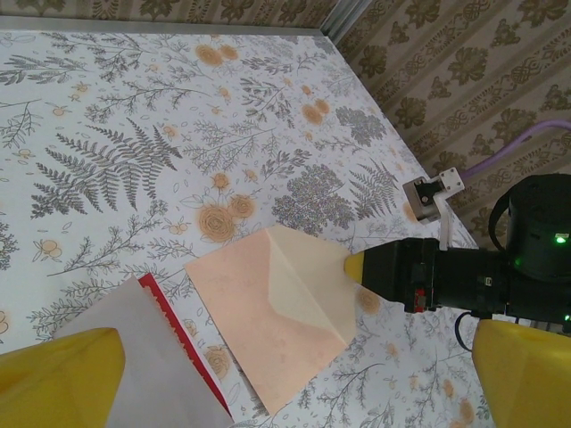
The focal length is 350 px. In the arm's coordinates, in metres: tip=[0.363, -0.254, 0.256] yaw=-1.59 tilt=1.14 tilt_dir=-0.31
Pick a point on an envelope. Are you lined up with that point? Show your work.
Envelope: pixel (277, 292)
Spot straight below the gripper: (136, 407)
Offset right in the picture ≈ 0.126 m
Offset up in the picture ≈ 0.119 m
Picture right, in the arm's axes = (cos(yaw), sin(yaw)) = (cos(-1.59), sin(-1.59)) = (-0.019, -1.000)
Picture up, in the arm's axes = (-sin(yaw), cos(yaw)) = (1.000, -0.019)
Move = offset right · picture right + offset up · picture up = 0.126 · (-0.019, -1.000) + 0.119 · (1.000, -0.019) = (0.117, -0.128) m
New position = tip + move = (0.363, -0.254) + (0.117, -0.128) = (0.480, -0.382) m
Distance to move = √(0.117² + (-0.128)²) = 0.173 m
Lined up (within 0.02 m)? 0.173 ≥ 0.02, so no
